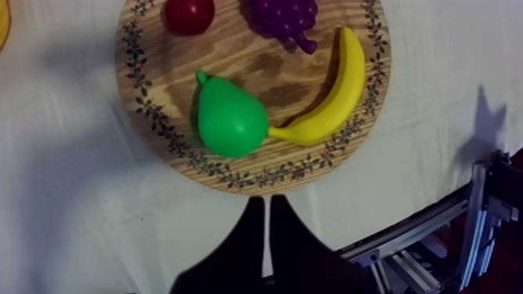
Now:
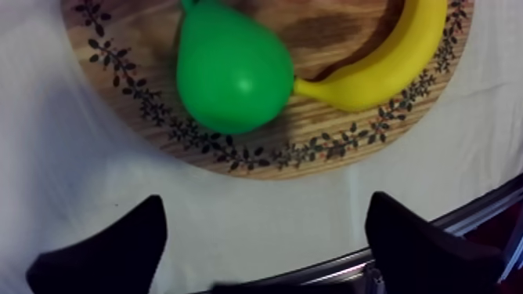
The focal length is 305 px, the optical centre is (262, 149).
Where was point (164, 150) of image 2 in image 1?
[183, 174]
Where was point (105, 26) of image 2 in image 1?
[148, 89]
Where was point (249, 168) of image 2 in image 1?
[240, 186]
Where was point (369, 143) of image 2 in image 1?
[320, 167]
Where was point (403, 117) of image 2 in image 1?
[343, 148]
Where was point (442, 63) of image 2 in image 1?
[369, 109]
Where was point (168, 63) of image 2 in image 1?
[189, 116]
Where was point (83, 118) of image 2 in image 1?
[125, 151]
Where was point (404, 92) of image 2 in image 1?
[342, 131]
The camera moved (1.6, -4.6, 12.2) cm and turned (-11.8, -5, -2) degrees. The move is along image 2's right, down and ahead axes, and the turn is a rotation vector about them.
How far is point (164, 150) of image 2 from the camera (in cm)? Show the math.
In image 1: (183, 174)
Lens distortion: small
Without the rotation = (183, 174) rotated by (11.8, 5, 2) degrees = (211, 109)
Shift in x = 211 - 164 = 47 px
Pixels from centre = 211 - 262 = -51 px
Depth = (focal length * move right - pixels from centre * move ahead) / shift = (305 * 1.6 - (-51) * 12.2) / 47 = (488 - (-622.2)) / 47 = 1110.2 / 47 = 23.6 cm
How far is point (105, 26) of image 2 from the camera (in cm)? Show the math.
In image 1: (148, 89)
Lens distortion: too large to triangulate
Depth: about 18.0 cm
